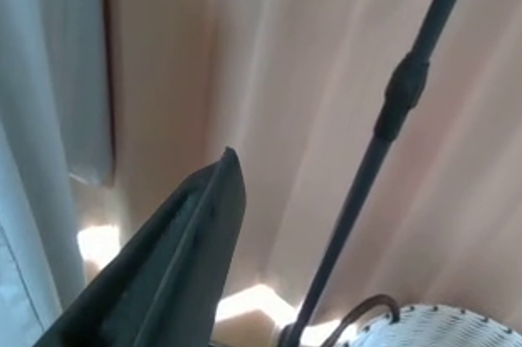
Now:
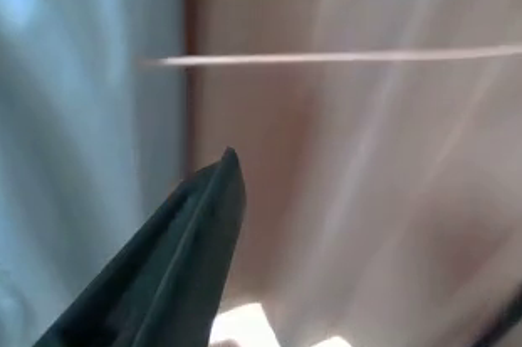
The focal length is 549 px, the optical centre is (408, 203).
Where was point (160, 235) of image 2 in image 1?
on the gripper
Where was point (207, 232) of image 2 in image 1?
on the gripper
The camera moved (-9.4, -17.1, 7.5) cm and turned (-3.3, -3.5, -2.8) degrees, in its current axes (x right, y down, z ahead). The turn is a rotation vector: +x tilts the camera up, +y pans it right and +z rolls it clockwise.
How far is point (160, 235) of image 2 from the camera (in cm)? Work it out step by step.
Match in image 1: it moves with the camera, so can't triangulate
Estimated depth: about 12.0 cm
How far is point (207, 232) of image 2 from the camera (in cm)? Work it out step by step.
Match in image 1: it moves with the camera, so can't triangulate
Estimated depth: about 12.5 cm
